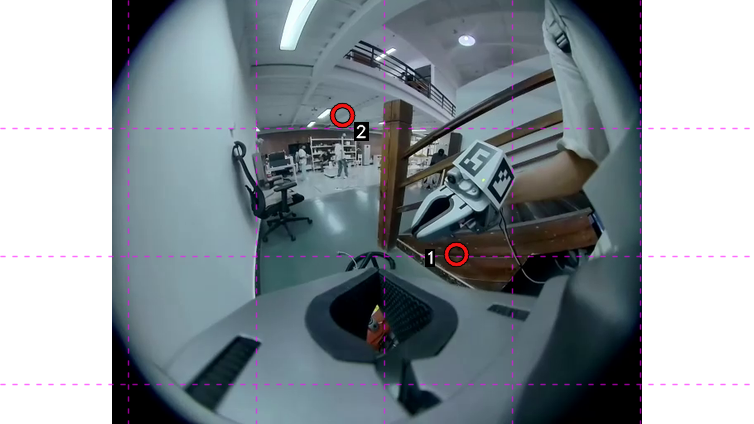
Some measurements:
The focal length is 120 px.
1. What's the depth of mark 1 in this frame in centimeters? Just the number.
81.9
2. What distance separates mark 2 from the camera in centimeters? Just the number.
405.6
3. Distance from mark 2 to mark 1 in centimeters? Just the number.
544.0
